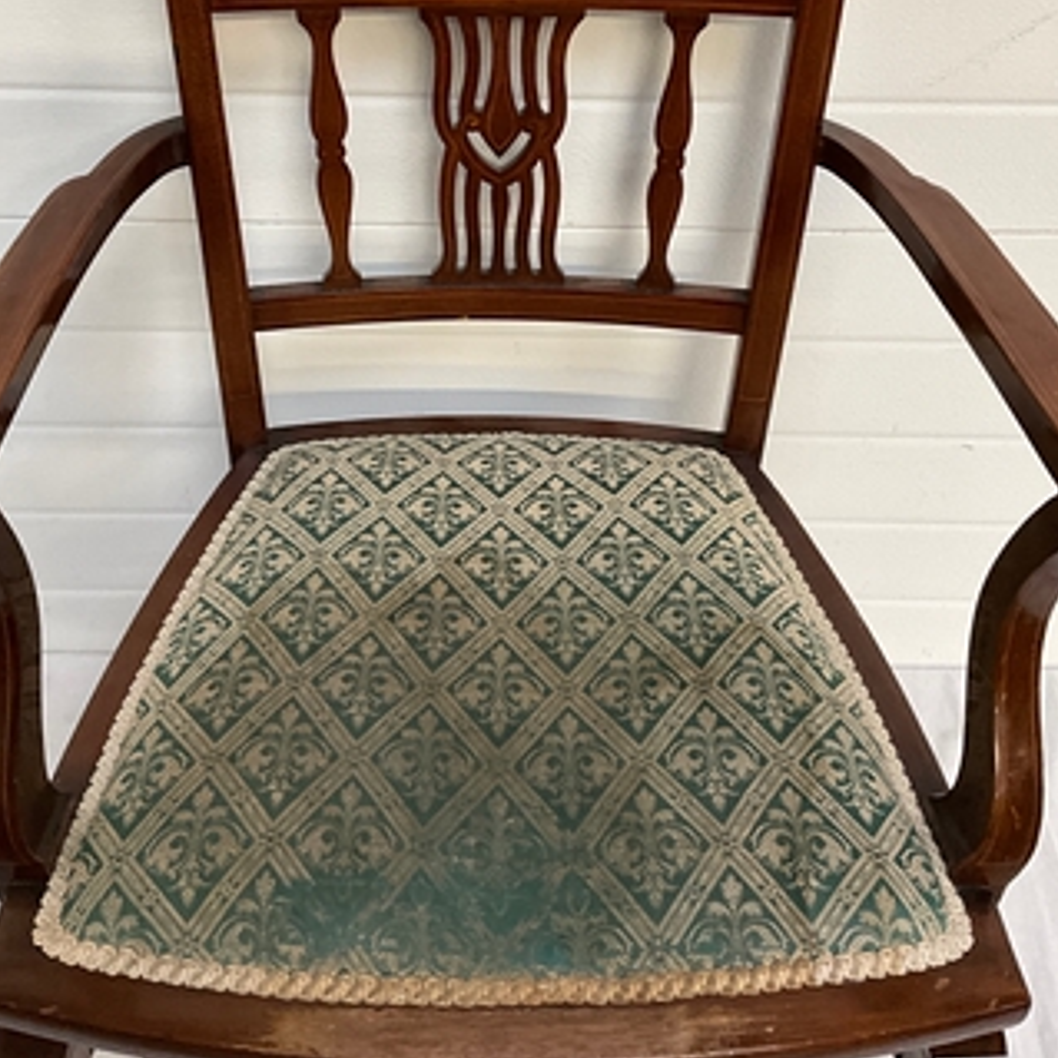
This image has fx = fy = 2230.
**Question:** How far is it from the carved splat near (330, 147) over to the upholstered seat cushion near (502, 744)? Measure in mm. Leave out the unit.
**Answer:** 441

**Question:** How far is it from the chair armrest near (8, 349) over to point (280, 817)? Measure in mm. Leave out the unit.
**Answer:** 288

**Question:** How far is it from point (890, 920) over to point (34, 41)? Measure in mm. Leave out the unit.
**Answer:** 823

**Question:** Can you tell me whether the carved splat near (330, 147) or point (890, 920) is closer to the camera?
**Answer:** point (890, 920)

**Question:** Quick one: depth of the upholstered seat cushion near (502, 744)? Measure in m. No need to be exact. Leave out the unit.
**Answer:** 1.23

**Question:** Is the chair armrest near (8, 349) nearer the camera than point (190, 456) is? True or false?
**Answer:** True.

